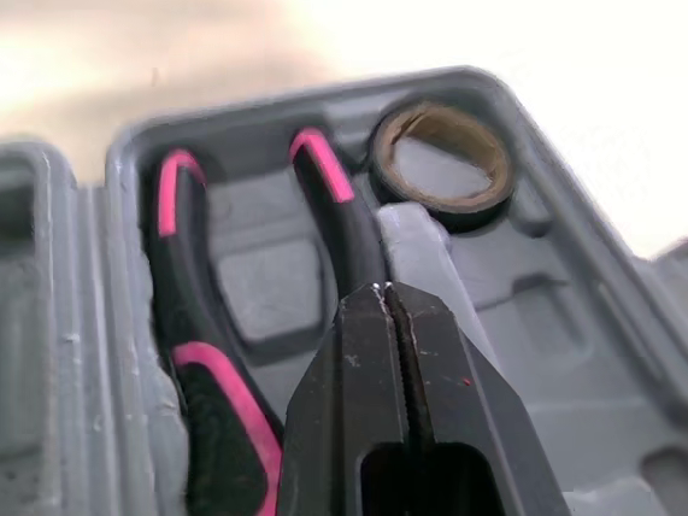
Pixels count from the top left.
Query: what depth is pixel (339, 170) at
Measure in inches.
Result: 5.1
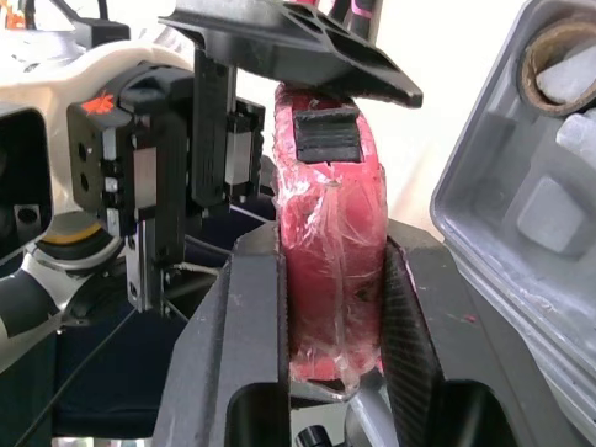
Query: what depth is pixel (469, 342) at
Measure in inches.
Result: 2.5
